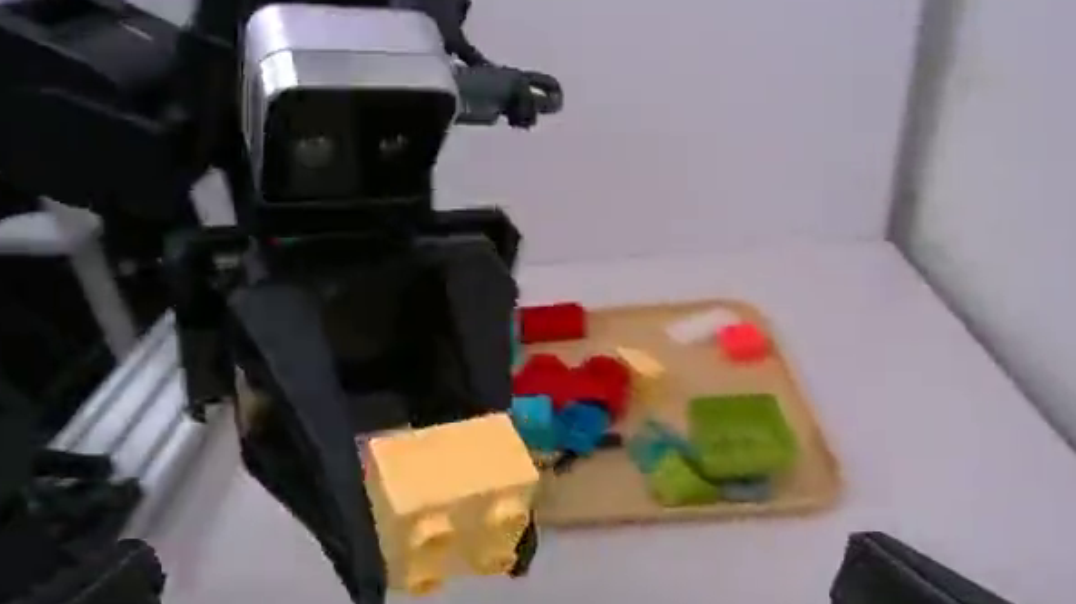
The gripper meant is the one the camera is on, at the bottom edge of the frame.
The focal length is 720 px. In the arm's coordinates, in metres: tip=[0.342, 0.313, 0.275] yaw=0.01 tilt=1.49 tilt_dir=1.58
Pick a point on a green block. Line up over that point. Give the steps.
Green block: at (741, 436)
Spot straight below the gripper: below the picture
Gap right in the picture ~ 0.143 m
Gap up in the picture ~ 0.325 m
Picture right, in the arm's axes = (cos(yaw), sin(yaw)) = (cos(0.01), sin(0.01)) = (1.000, 0.010)
Picture up, in the arm's axes = (-sin(yaw), cos(yaw)) = (-0.010, 1.000)
Move = gap right * picture right + gap up * picture up = 0.143 * (1.000, 0.010) + 0.325 * (-0.010, 1.000) = (0.140, 0.326) m
Target = tip + move = (0.342, 0.313) + (0.140, 0.326) = (0.482, 0.639) m
Distance to move = sqrt(0.140**2 + 0.326**2) = 0.355 m
Already lined up (within 0.02 m)? 0.355 >= 0.02, so no
